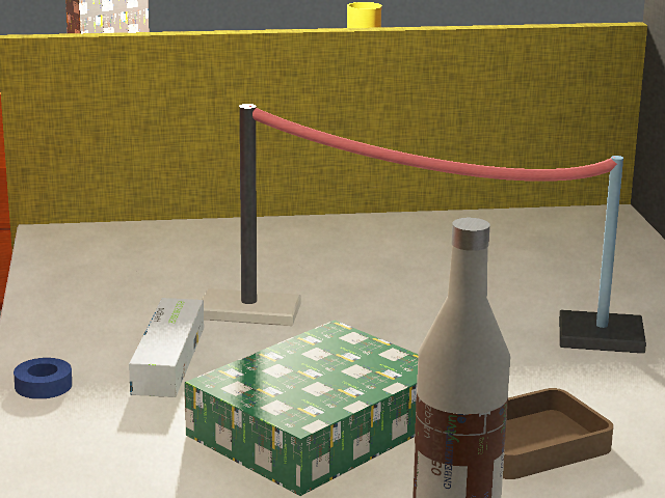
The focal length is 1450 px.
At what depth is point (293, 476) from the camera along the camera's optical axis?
1338 millimetres

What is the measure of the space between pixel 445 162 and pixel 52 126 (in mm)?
604

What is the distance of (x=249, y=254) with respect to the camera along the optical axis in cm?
169.0

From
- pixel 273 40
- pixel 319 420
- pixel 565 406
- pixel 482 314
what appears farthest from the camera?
pixel 273 40

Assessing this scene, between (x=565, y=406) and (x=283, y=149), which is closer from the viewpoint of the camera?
(x=565, y=406)

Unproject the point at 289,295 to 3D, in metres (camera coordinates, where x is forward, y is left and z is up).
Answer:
(1.740, 0.052, -0.056)

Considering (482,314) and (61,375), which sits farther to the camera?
(61,375)

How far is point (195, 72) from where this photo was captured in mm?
1947

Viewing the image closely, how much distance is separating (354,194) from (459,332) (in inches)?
35.10

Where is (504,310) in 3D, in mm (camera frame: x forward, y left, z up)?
(1744, -207, -74)

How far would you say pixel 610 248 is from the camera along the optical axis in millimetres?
1630

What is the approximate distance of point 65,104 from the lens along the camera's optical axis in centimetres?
193.9

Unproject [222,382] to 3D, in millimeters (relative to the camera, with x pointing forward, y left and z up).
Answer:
(1421, 108, -131)

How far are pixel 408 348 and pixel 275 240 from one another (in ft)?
1.219

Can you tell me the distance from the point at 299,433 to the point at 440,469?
17.4cm

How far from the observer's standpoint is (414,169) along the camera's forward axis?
2.041 meters

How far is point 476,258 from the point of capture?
3.784 ft

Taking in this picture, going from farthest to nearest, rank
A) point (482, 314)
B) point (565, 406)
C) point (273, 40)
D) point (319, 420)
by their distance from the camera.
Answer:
point (273, 40)
point (565, 406)
point (319, 420)
point (482, 314)

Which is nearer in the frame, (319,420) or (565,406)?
(319,420)

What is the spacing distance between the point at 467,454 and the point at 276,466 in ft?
0.757

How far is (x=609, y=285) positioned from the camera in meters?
1.648

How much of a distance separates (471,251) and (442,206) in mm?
921

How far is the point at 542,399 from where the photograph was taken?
1.492m
